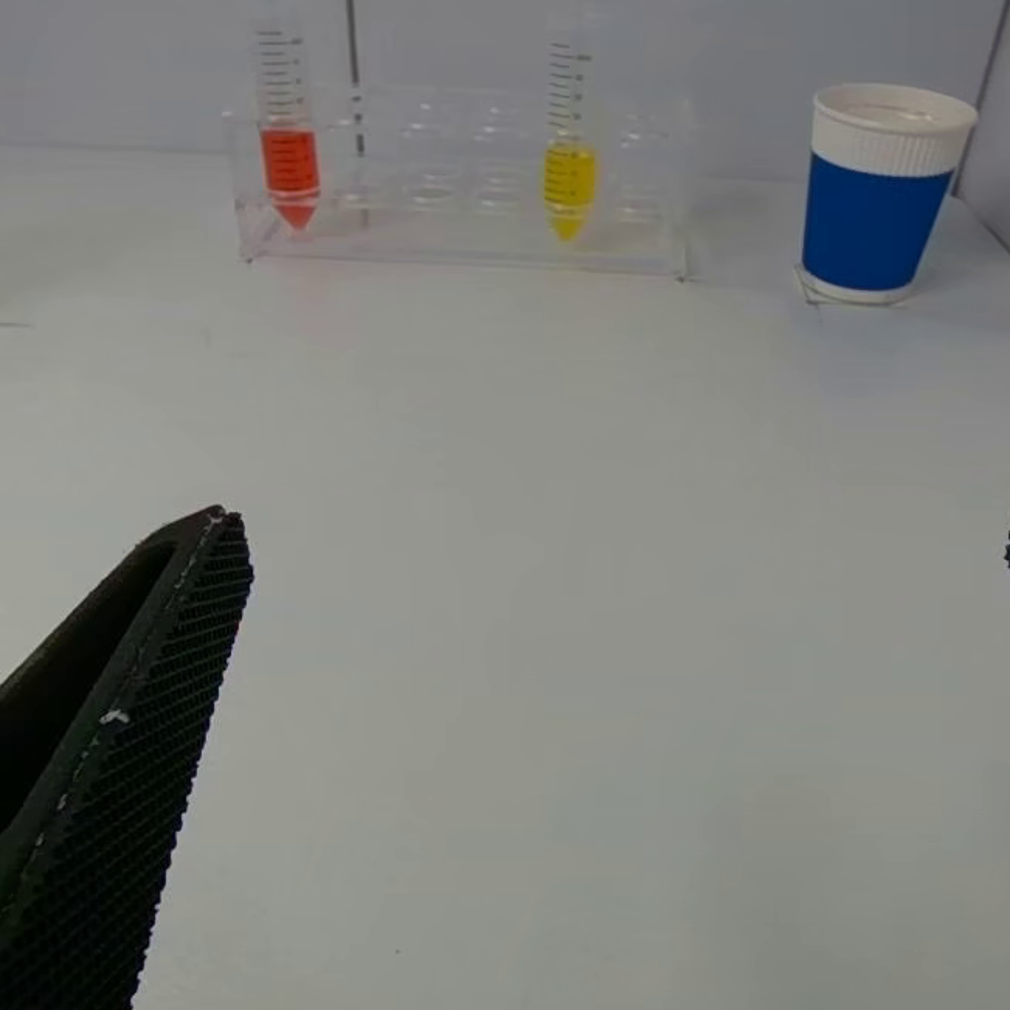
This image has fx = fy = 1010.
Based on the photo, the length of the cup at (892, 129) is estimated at 10.7 cm.
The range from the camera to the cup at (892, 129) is 45.4 cm.
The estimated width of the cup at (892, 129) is 6.2 cm.
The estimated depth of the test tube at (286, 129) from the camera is 51.3 cm.
